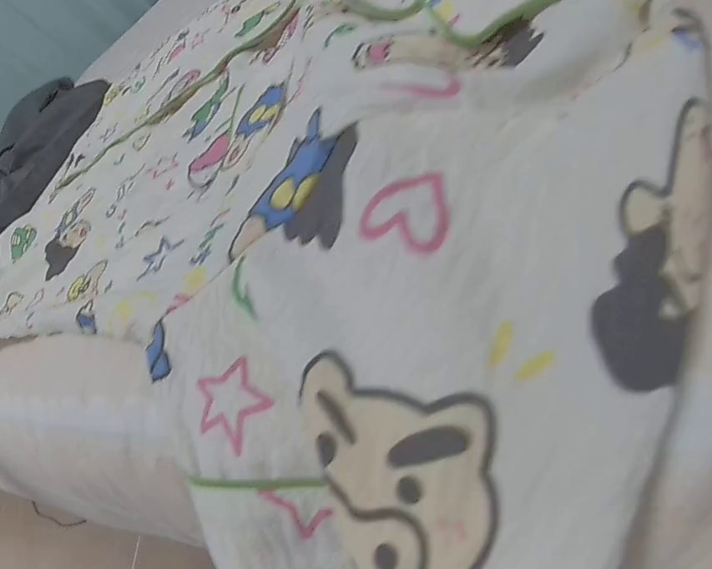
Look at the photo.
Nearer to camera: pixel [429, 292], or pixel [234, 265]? pixel [429, 292]
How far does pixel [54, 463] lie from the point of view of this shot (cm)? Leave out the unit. 19.2
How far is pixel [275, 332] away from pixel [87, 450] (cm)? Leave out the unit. 13.3
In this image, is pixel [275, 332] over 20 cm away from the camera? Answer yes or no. No.
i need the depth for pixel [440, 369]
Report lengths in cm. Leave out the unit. 7.4
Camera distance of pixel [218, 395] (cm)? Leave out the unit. 11.7
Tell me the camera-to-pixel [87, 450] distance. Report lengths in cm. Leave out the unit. 16.6
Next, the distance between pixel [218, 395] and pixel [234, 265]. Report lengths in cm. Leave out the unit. 4.1
